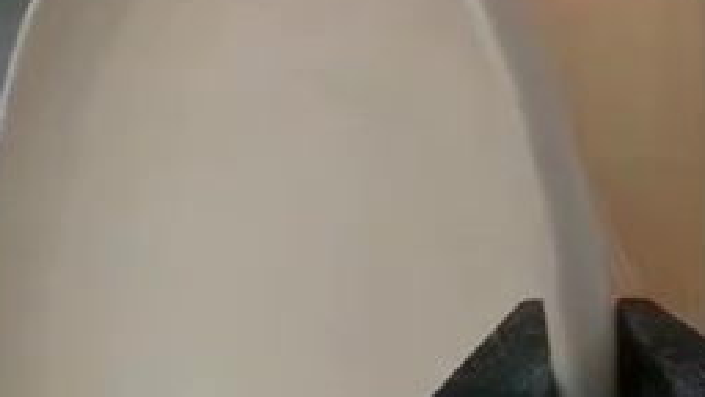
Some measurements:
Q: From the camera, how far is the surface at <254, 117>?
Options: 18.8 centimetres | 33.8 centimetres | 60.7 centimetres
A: 18.8 centimetres
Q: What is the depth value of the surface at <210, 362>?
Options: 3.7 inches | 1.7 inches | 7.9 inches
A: 7.9 inches
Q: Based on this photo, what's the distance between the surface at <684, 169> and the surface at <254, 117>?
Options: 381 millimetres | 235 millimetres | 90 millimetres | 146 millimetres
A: 90 millimetres
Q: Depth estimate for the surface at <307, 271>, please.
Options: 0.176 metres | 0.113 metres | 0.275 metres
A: 0.176 metres
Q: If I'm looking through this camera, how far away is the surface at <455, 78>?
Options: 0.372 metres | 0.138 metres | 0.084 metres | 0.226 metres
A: 0.138 metres
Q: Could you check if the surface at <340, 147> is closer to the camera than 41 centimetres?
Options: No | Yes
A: Yes
